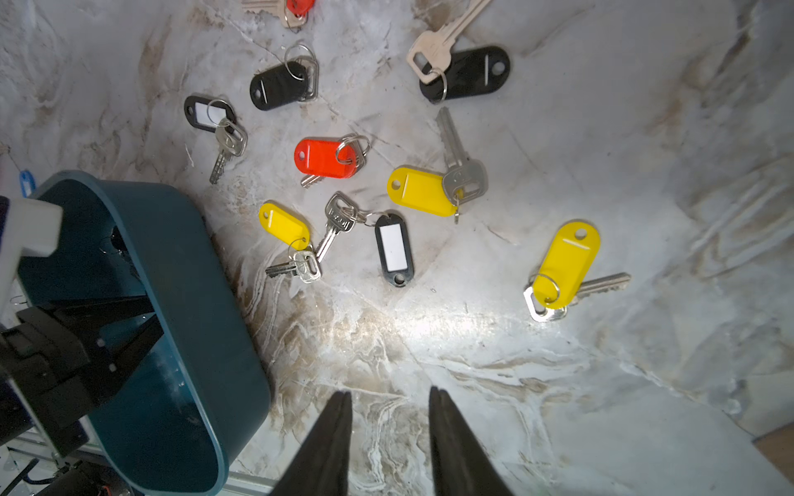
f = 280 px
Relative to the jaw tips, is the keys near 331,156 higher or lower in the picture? higher
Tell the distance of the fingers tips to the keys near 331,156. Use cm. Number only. 14.8
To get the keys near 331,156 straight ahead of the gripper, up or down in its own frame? up
